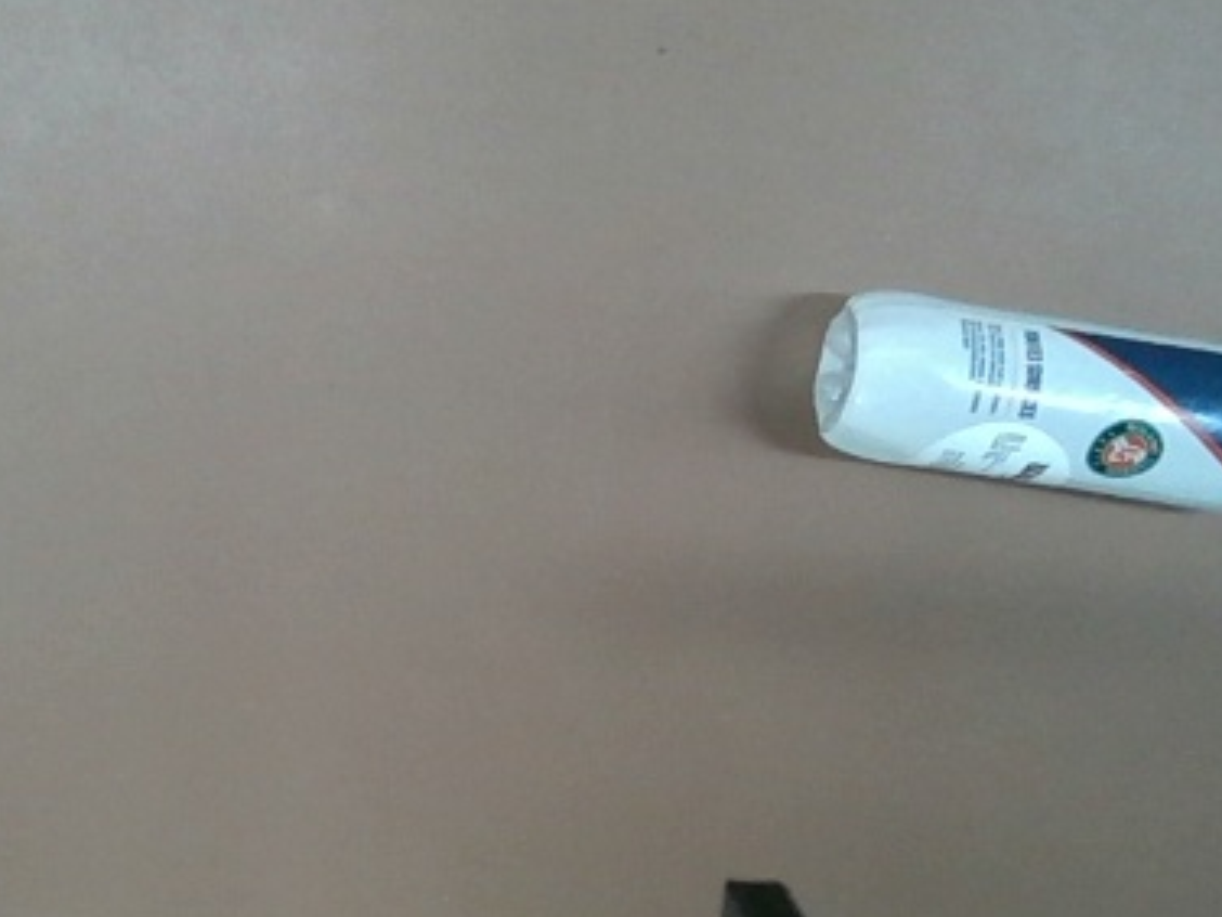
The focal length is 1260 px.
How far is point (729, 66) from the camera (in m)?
0.570
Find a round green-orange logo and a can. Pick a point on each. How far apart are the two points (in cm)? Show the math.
Round green-orange logo: pixel (1126, 447), depth ≈ 52.8 cm
Can: pixel (931, 382), depth ≈ 52.5 cm
Difference in the image plane ≈ 8.8 cm
Depth difference = 52.8 − 52.5 = 0.3 cm
Total distance = √(difference in the image plane² + depth difference²) = √(8.8² + 0.3²) = 8.8 cm
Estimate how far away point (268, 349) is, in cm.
60.7
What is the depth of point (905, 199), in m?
0.579
